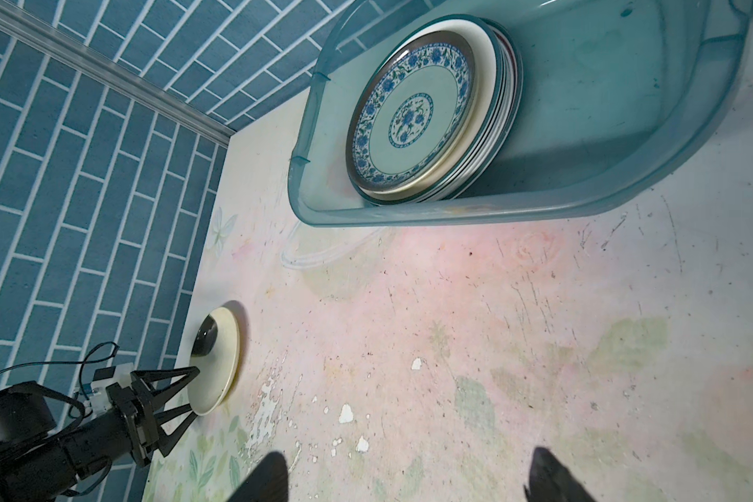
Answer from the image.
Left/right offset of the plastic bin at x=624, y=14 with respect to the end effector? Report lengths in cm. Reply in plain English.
Taken left-right from the claw, the plastic bin at x=624, y=14 is located 18.1 cm right.
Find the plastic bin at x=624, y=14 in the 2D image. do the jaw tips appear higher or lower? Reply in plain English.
In the 2D image, the jaw tips appear lower than the plastic bin at x=624, y=14.
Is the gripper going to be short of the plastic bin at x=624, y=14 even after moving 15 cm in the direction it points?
yes
